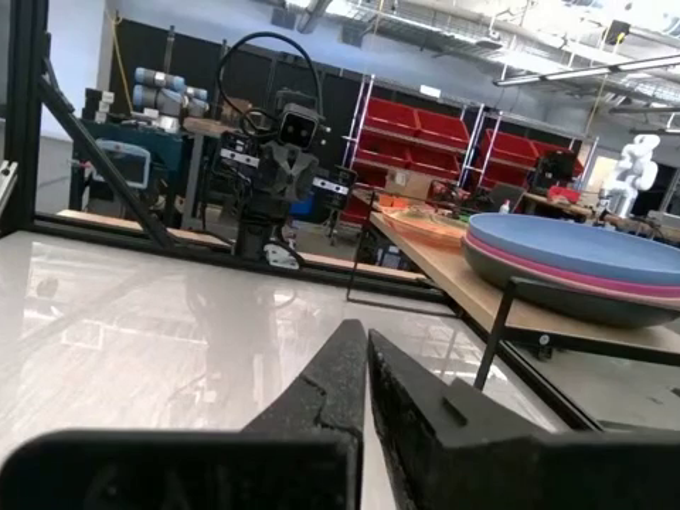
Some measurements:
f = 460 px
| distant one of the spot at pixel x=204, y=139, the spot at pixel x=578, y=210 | The spot at pixel x=578, y=210. |
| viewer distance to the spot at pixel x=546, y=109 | 4.8 m. |
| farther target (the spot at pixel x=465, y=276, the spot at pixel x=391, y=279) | The spot at pixel x=391, y=279. |
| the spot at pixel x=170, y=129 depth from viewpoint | 2.5 m. |
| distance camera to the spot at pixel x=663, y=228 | 3.3 m. |
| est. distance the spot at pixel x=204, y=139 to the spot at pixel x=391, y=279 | 2.1 m. |
